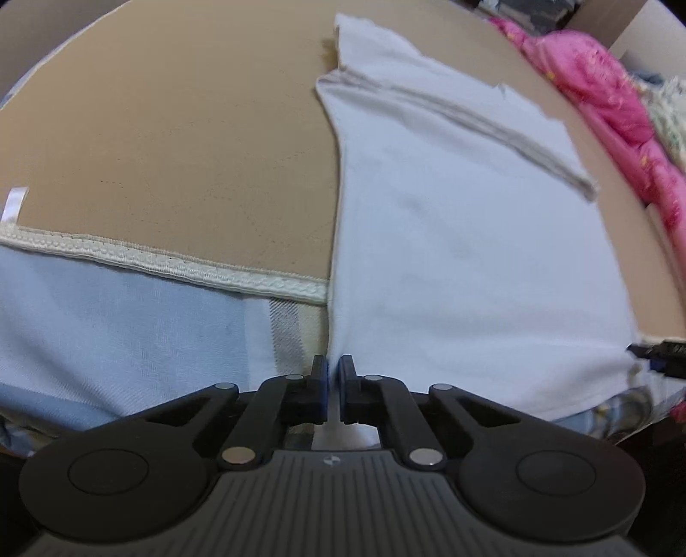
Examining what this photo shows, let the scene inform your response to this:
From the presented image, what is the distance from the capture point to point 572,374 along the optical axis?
199mm

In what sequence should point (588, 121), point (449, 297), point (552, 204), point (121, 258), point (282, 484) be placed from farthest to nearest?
point (588, 121) → point (552, 204) → point (449, 297) → point (121, 258) → point (282, 484)

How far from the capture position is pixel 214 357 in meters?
0.158

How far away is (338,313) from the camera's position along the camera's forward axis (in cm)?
17.5

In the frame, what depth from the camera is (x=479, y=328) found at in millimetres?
199

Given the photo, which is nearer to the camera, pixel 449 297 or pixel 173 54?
pixel 449 297

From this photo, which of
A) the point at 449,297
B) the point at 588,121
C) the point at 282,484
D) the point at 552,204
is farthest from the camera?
the point at 588,121

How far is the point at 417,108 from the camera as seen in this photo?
0.264 meters

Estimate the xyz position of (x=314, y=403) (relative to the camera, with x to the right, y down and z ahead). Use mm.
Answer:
(-7, 38, 98)

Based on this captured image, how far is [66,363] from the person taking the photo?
0.125 m

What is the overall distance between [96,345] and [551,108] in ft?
3.166

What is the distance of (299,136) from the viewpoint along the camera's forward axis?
239 mm

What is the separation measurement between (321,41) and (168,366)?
41.4 centimetres

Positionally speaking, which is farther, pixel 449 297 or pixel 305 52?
pixel 305 52

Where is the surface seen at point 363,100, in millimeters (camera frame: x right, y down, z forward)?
(26, -164, 254)

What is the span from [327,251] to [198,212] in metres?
0.086

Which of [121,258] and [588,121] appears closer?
[121,258]

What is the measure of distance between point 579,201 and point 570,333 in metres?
0.253

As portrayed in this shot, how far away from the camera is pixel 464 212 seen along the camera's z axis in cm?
23.6

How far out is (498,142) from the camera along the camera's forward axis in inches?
12.04

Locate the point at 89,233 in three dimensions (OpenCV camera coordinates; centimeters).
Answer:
(-15.5, -3.2, 15.7)

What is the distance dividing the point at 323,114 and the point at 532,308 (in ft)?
0.799

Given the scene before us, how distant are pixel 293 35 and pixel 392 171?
277 mm
